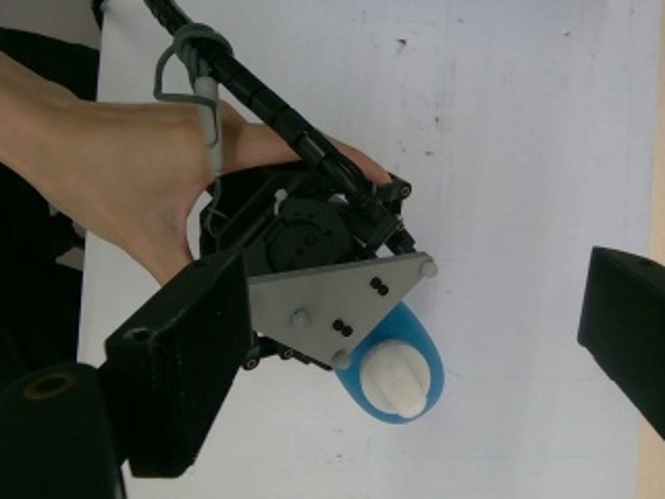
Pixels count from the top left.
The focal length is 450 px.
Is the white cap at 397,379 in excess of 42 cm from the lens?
No.

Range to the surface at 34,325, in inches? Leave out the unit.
20.5

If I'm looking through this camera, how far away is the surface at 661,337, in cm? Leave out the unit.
7.4

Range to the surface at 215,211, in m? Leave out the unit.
0.203

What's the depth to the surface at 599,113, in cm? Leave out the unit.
40.1

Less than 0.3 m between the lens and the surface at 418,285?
No.

